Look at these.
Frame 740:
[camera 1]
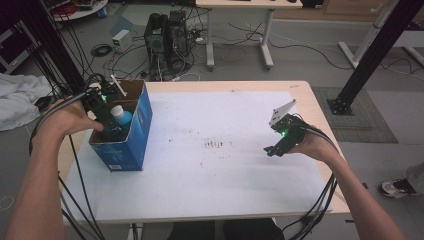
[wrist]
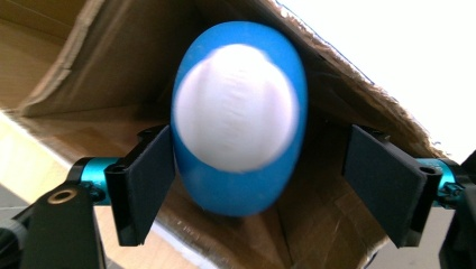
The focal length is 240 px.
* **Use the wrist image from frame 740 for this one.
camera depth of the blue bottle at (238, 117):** 9.2 cm
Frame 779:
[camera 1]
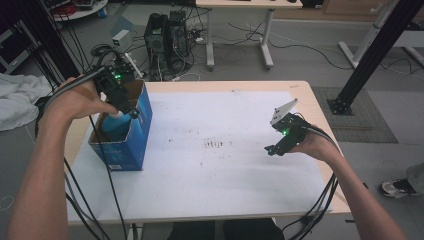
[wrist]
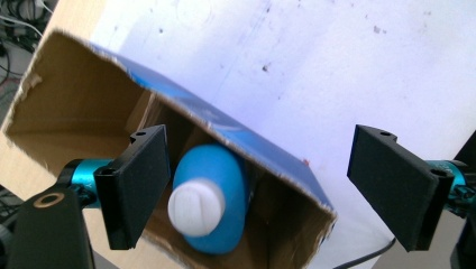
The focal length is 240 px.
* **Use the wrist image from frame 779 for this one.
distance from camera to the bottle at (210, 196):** 13.8 cm
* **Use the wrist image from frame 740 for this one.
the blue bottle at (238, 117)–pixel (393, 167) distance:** 5.3 cm
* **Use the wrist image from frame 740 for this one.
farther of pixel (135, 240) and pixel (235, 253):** pixel (235, 253)
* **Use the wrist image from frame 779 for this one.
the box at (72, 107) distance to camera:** 23.5 cm
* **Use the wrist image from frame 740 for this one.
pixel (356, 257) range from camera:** 10.8 cm
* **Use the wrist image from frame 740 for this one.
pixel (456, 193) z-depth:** 6.7 cm
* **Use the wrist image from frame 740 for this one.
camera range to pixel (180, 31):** 18.8 cm
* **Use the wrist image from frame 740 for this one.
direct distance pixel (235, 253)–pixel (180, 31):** 16.1 cm
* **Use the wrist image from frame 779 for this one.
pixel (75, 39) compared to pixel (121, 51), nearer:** pixel (75, 39)
